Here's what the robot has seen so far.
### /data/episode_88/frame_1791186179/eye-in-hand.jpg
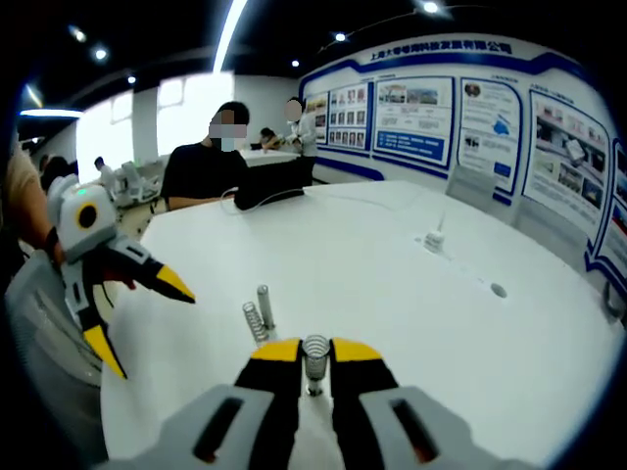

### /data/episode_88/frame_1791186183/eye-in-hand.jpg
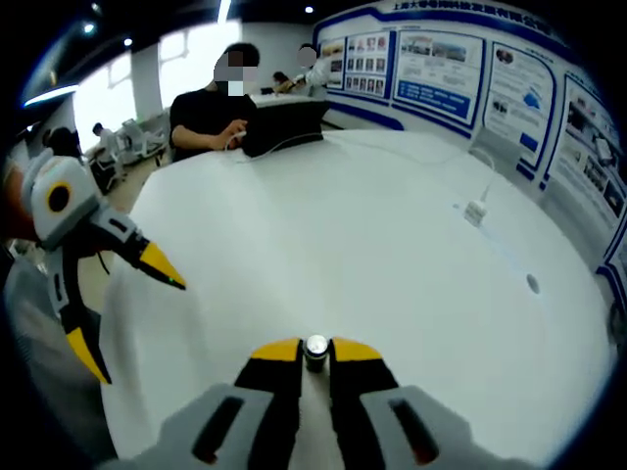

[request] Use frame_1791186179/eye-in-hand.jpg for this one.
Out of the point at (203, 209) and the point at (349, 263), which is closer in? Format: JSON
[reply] {"value": "point at (349, 263)"}
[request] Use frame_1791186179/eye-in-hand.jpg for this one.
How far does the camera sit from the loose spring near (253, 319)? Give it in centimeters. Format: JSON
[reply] {"value_cm": 21.6}
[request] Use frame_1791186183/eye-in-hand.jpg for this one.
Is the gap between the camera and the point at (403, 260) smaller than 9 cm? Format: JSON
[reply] {"value": false}
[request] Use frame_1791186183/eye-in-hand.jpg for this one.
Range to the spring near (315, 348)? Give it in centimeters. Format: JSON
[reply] {"value_cm": 10.8}
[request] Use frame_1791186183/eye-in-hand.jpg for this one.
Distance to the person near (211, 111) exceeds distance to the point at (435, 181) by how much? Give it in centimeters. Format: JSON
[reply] {"value_cm": 26.1}
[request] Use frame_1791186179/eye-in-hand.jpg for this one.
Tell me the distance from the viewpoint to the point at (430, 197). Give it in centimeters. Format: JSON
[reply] {"value_cm": 76.9}
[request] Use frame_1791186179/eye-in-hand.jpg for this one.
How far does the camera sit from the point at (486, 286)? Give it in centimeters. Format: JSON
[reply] {"value_cm": 27.2}
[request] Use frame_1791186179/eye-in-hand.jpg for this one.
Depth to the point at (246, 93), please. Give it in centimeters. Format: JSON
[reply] {"value_cm": 343.7}
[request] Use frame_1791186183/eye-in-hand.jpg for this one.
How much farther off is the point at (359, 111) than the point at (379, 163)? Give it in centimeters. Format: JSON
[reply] {"value_cm": 236.2}
